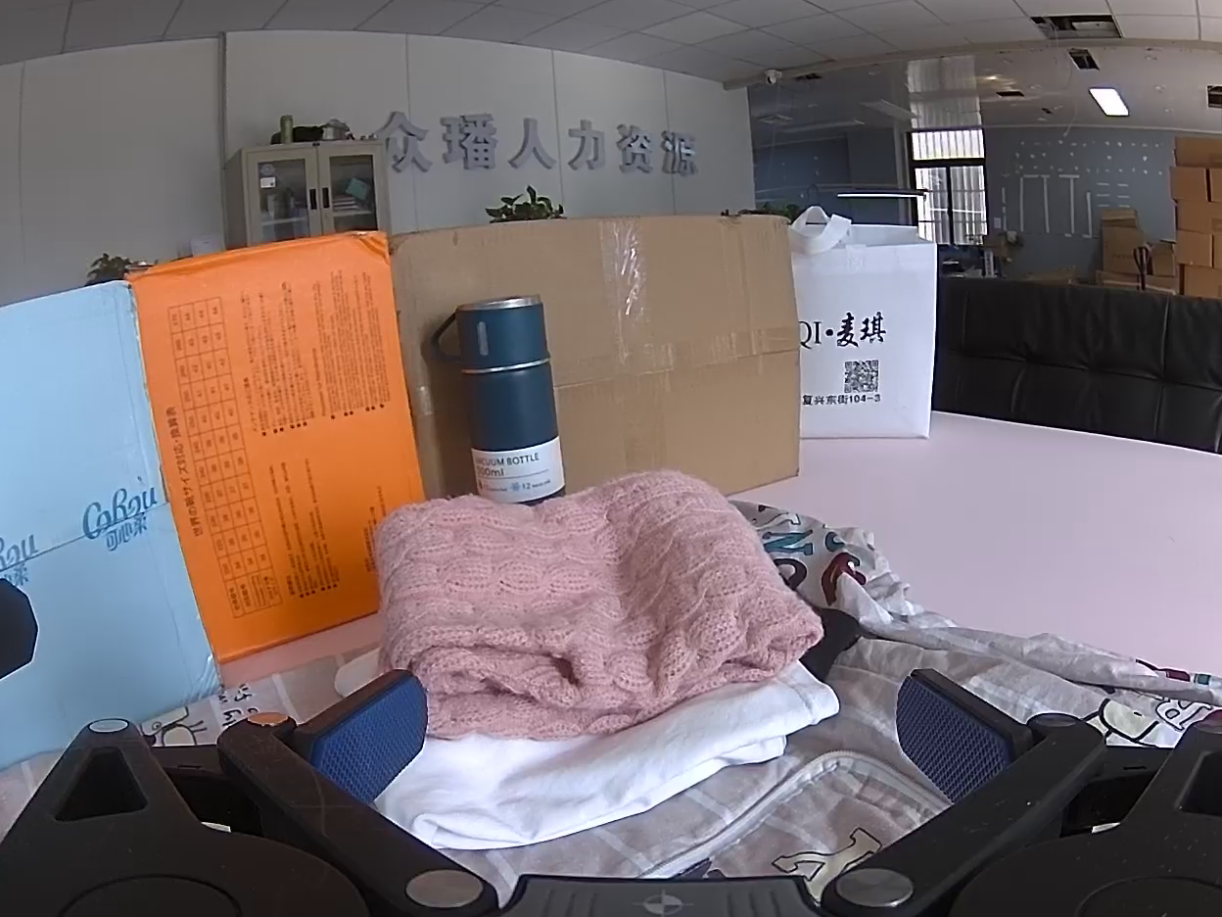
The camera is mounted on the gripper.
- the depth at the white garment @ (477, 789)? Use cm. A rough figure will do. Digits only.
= 29
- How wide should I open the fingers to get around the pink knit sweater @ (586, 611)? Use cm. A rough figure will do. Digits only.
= 19
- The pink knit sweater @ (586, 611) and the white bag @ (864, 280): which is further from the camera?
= white bag
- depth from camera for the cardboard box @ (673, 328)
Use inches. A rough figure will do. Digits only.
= 26
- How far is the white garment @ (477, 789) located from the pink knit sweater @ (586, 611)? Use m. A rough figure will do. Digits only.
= 0.11
